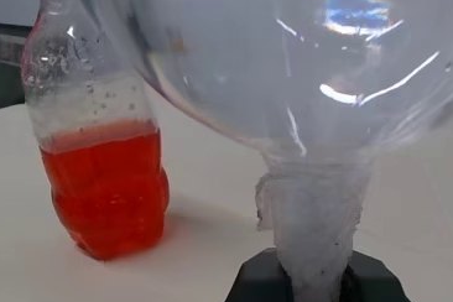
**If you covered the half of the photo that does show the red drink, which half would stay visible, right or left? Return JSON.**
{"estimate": "right"}

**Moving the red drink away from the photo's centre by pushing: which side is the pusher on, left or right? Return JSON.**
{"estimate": "right"}

